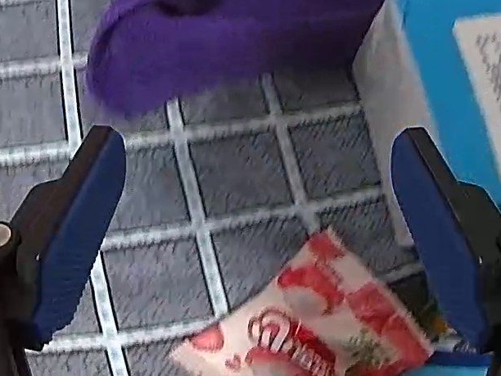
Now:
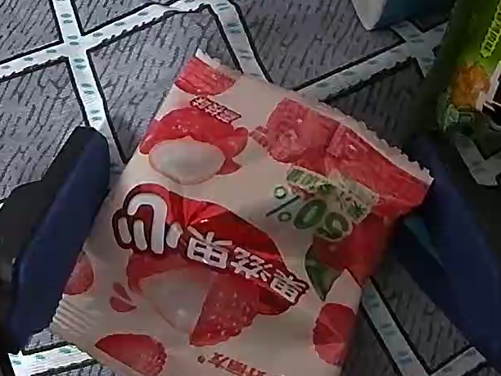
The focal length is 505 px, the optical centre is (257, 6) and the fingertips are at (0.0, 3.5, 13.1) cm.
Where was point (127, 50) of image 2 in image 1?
[240, 239]
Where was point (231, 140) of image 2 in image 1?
[334, 296]
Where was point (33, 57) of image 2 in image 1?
[168, 230]
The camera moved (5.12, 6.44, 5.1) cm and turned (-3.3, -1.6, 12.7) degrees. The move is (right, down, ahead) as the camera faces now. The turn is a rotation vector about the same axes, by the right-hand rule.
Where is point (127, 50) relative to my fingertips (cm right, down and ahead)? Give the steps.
In image 1: (240, 239)
Lens distortion: large, but it has little effect on this depth
Without the rotation = (240, 239) rotated by (3.3, 1.6, -12.7) degrees = (301, 202)
Shift in x = 301 - 127 = 174 px
Pixels from centre = 301 - 257 = 44 px
Depth = (focal length · move right - pixels from centre · move ahead) / shift = (505 · 5.12 - 44 · 5.1) / 174 = (2585.6 - 224.4) / 174 = 2361.2 / 174 = 13.6 cm
Right of the camera = (x - centre x) · depth / focal length = (127 - 257) · 13.6 / 505 = -3.5 cm
Down from the camera = (y - centre y) · depth / focal length = (50 - 6) · 13.6 / 505 = 1.2 cm
Offset = (right, down, depth) - fingertips = (-3.5, 1.2, 13.6) - (0.0, 3.5, 13.1) = (-3.5, -2.3, 0.5) cm
Would the fingertips close on that exact spot? no
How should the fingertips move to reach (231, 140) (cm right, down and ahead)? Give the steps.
In image 1: (334, 296)
Lens distortion: too large to triangulate
Depth by eye ≈ 10.0 cm
Right of the camera = (x - centre x) · depth / focal length = (231 - 257) · 10.0 / 505 = -0.5 cm
Down from the camera = (y - centre y) · depth / focal length = (140 - 6) · 10.0 / 505 = 2.7 cm
Offset = (right, down, depth) - fingertips = (-0.5, 2.7, 10.0) - (0.0, 3.5, 13.1) = (-0.5, -0.8, -3.1) cm
Would the fingertips close on that exact spot? maybe
